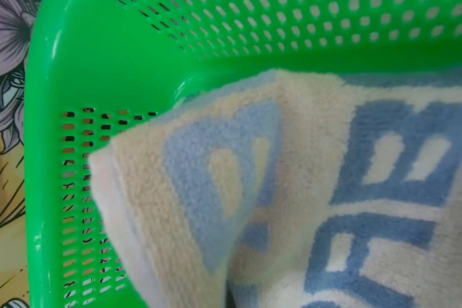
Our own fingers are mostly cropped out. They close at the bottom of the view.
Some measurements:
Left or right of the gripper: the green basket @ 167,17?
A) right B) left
B) left
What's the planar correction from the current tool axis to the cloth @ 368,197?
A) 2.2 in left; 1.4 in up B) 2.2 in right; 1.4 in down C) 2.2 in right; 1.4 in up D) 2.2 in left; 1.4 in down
C) 2.2 in right; 1.4 in up
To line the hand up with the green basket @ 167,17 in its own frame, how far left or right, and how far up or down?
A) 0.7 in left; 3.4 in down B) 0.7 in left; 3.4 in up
B) 0.7 in left; 3.4 in up
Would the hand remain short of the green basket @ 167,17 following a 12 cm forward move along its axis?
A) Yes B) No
B) No
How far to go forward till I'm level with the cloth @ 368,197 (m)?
0.007 m.
